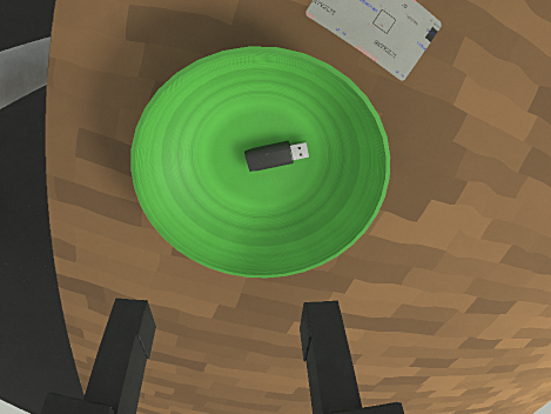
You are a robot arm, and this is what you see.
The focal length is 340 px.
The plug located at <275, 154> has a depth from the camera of 24.3cm.
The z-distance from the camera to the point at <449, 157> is 26.1cm.
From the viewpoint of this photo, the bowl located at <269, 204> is 27.7cm away.
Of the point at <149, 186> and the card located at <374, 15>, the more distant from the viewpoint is the point at <149, 186>.
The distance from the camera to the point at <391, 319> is 37.7cm.
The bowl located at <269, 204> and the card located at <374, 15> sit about 16.4cm from each other.
